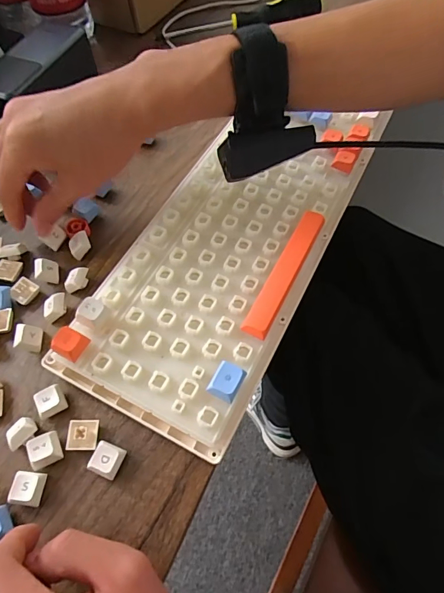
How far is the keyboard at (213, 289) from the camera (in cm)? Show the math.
Endpoints: (366, 149), (192, 454)
Physical span ≈ 28.0 cm
Span in the image = √((366 - 192)² + (454 - 149)²) = 351 px
Focal length ≈ 410 px
Depth = focal length · physical span / span in the image = 410 · 28.0 / 351 = 32.7 cm
